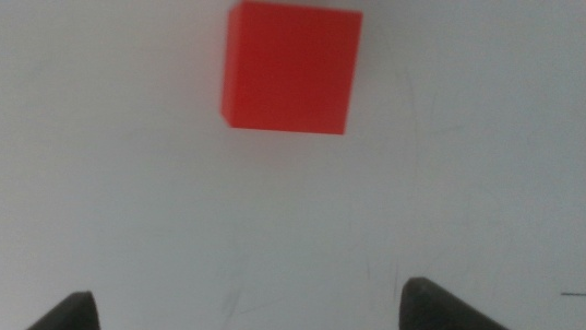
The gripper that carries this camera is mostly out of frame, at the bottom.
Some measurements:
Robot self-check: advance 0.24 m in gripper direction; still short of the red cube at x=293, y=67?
No

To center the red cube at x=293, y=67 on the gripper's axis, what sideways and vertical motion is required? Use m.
Go 0.019 m right and 0.049 m up.

